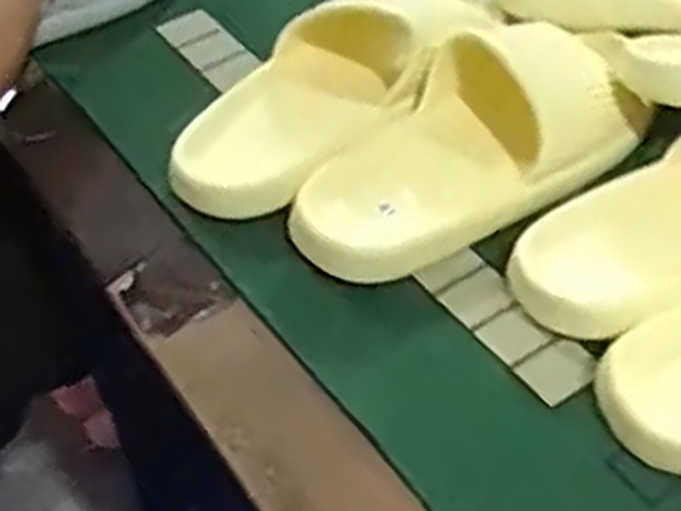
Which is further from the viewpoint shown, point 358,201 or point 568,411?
point 358,201

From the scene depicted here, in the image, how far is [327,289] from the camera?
1.879 ft

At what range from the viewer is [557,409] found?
1.717 ft

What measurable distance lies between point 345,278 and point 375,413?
0.079m

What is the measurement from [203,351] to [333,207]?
111 millimetres

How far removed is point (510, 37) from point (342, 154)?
0.120 meters

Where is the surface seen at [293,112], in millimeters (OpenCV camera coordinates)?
(-29, -86, 635)

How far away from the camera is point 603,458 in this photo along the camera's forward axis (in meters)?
0.505

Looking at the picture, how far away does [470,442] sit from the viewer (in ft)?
1.709

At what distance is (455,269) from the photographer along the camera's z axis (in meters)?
0.578

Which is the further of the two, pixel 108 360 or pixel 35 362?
pixel 108 360

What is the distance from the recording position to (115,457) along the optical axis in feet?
3.690

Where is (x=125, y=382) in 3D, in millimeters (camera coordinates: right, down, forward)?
(-234, 138, 1123)

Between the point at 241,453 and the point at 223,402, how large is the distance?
3.1cm

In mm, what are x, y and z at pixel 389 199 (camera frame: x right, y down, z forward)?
(28, -31, 593)

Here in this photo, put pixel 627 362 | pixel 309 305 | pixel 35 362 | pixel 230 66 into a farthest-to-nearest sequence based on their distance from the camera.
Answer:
1. pixel 35 362
2. pixel 230 66
3. pixel 309 305
4. pixel 627 362

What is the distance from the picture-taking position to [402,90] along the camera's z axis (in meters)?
0.639

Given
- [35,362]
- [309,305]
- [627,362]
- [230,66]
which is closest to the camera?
[627,362]

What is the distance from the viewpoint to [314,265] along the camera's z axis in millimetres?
575

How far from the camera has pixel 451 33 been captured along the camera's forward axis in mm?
637

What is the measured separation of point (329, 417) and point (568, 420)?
0.119 meters

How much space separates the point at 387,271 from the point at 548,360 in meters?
0.099

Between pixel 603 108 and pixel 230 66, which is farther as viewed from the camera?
pixel 230 66
